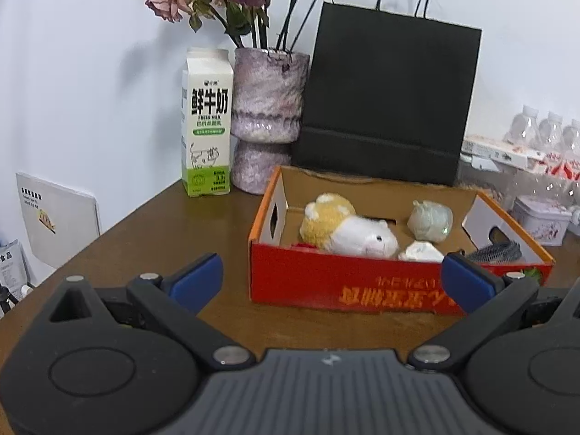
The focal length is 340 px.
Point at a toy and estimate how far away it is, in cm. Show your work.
Position in the image: (330, 226)
Endpoints: (304, 212), (397, 247)
Size in the image = √((397 − 304)² + (247 − 212)²) = 99 px
True size ≈ 12.2 cm
Distance = focal length × true size ÷ size in the image = 340 × 12.2 ÷ 99 = 41.9 cm
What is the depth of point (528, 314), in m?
0.080
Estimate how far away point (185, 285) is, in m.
0.105
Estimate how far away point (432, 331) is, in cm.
30.8
